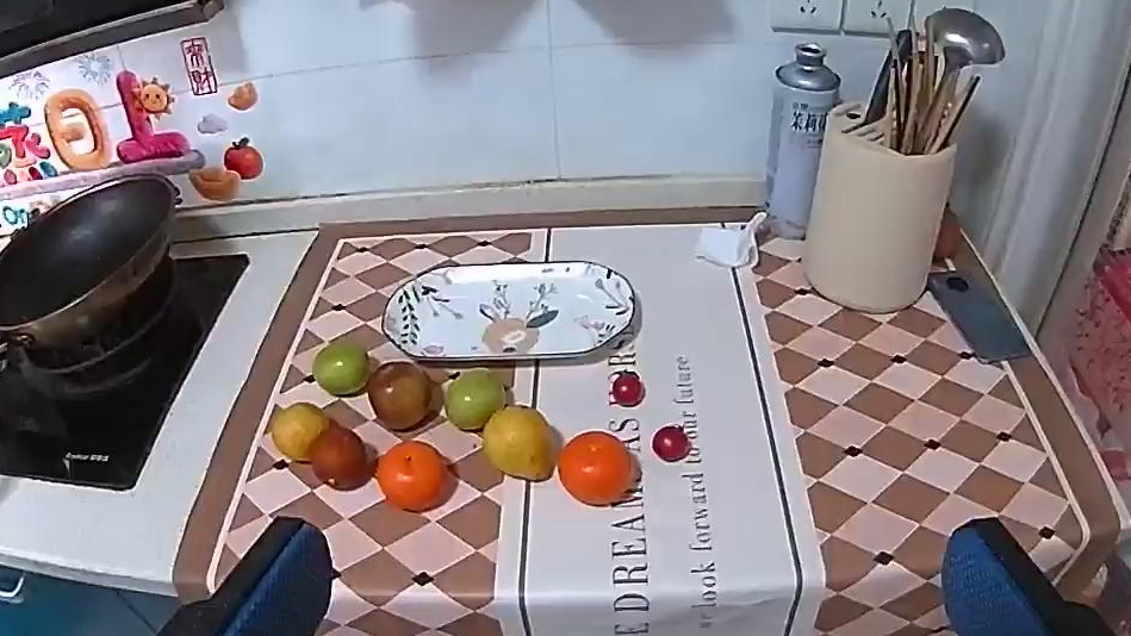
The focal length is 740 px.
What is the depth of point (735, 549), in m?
0.600
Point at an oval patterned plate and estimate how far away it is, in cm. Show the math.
Pixel: (511, 312)
Opposite edges: (382, 316), (635, 310)
Apparent size = √((635 − 382)² + (316 − 310)²) = 253 px
Physical size ≈ 28.7 cm
Distance from the camera = focal length × physical size / apparent size = 740 × 28.7 / 253 = 83.9 cm
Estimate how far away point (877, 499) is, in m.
0.633
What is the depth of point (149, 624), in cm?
62.4
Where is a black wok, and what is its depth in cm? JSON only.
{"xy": [61, 280], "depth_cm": 77.7}
